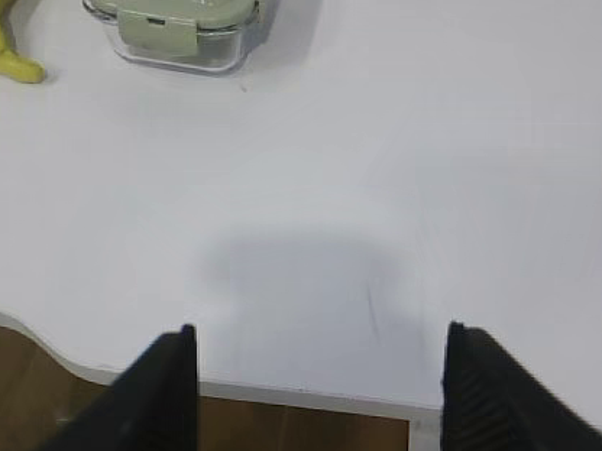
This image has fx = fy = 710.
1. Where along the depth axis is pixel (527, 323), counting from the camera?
0.374 m
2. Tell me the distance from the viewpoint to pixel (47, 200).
0.408 m
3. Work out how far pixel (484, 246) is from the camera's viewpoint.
0.402 m
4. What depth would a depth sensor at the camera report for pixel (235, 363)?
0.354 m
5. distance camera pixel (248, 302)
0.375 m
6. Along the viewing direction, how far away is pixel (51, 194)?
0.411 m
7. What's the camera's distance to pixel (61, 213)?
0.404 m
